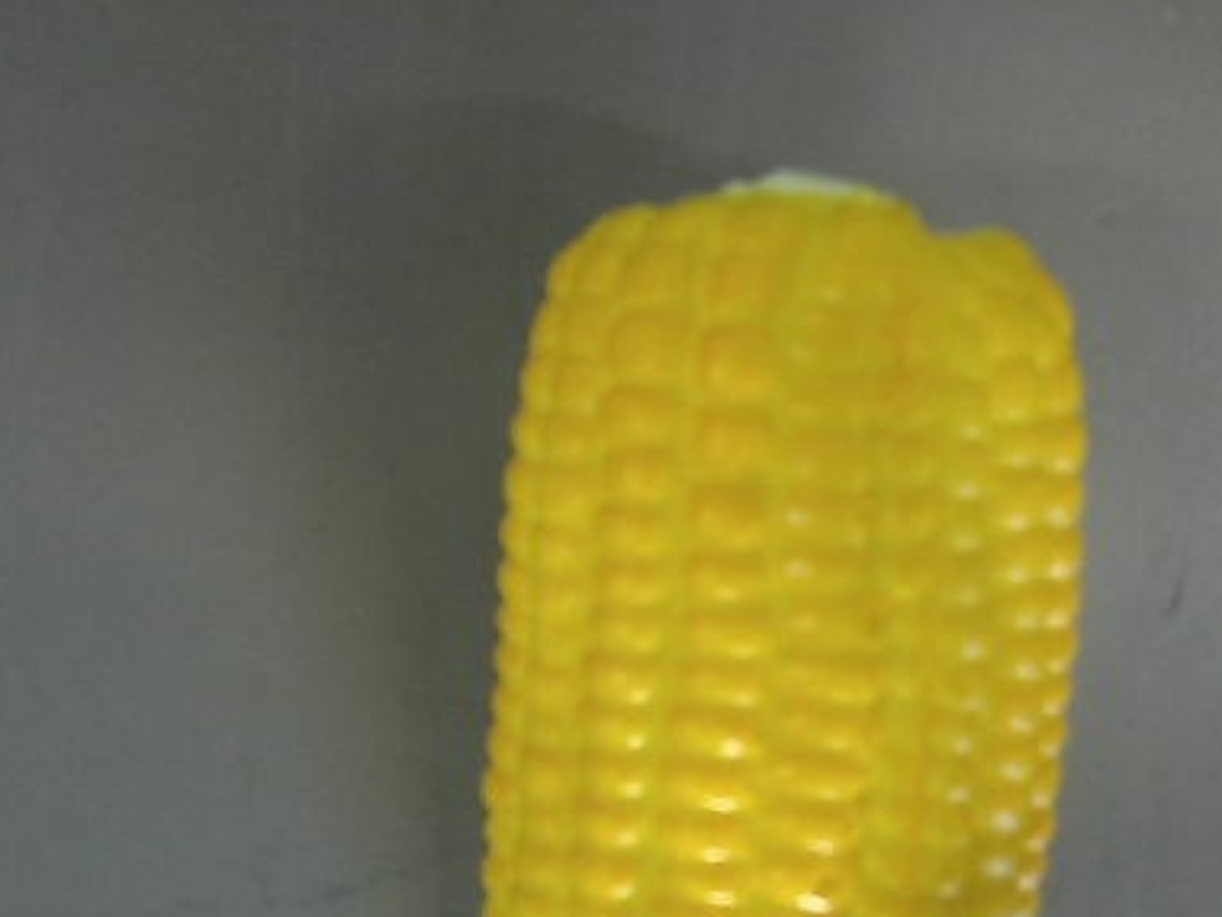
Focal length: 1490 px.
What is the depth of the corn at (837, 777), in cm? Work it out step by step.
True size ≈ 4.9 cm
Edges: (491, 755), (1056, 792)
Size in the image = √((1056 - 491)² + (792 - 755)²) = 566 px
Distance = focal length · true size / size in the image = 1490 · 4.9 / 566 = 12.9 cm
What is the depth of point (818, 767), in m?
0.12
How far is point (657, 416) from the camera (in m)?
0.12
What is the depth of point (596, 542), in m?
0.12
